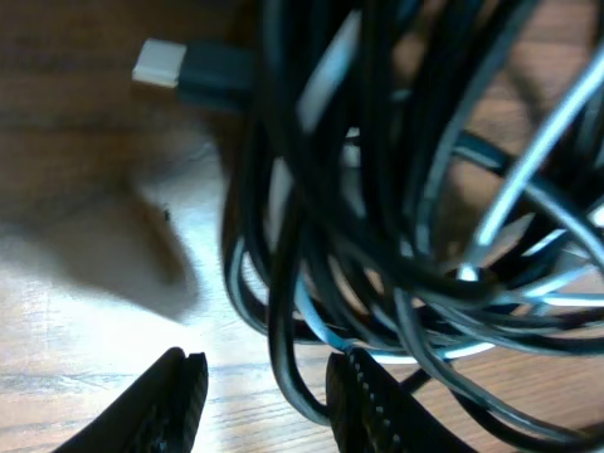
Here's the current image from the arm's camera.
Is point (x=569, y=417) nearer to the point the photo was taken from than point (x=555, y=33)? no
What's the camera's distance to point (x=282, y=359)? Around 97 millimetres.
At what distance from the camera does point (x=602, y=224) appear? It's 101 millimetres away.
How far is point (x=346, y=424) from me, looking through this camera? It's roughly 88 millimetres from the lens.
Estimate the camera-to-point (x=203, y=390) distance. 96 millimetres from the camera.
